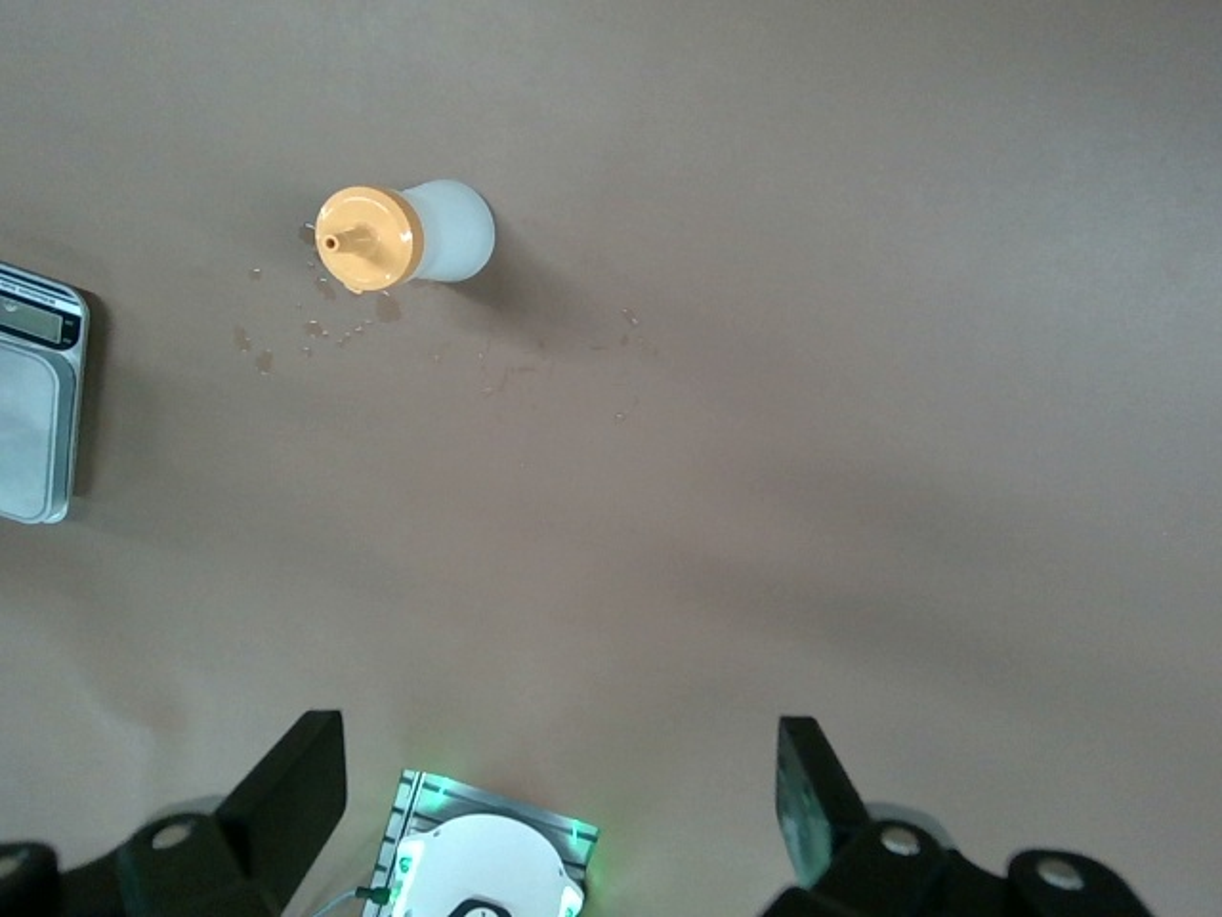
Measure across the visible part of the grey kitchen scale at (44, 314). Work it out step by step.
Real size: about 19.6 cm
Opposite edges: (43, 277), (43, 522)
Apparent size = 522 - 277 = 245 px
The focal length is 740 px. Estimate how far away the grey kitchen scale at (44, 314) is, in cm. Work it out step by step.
Depth = focal length * real size / apparent size = 740 * 19.6 / 245 = 59.2 cm
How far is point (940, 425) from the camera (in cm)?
55.9
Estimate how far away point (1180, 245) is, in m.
0.508
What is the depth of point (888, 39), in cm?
48.1
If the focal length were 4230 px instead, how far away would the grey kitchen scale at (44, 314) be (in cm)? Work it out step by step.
Depth = focal length * real size / apparent size = 4230 * 19.6 / 245 = 338.4 cm
